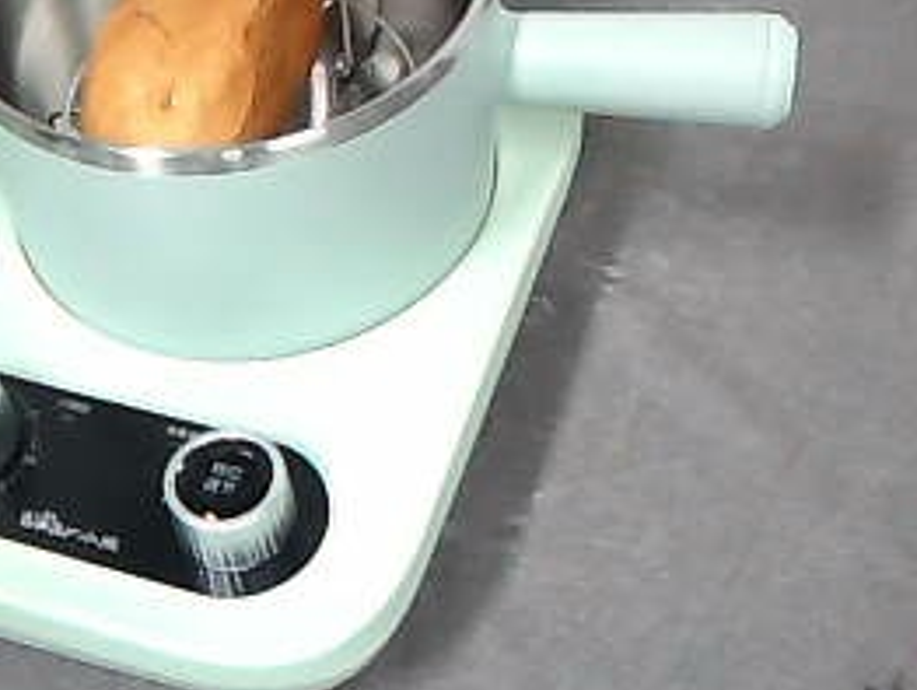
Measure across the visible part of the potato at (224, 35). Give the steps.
Actual size ≈ 6.4 cm
Edge pixels: (99, 35), (320, 35)
Size in pixels = 320 - 99 = 221 px
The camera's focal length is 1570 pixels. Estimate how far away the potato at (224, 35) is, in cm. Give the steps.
Depth = focal length * actual size / size in pixels = 1570 * 6.4 / 221 = 45.5 cm
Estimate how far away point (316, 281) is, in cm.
43.6
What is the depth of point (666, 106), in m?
0.44
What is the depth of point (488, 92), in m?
0.44
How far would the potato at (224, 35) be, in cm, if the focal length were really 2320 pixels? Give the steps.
Depth = focal length * actual size / size in pixels = 2320 * 6.4 / 221 = 67.2 cm
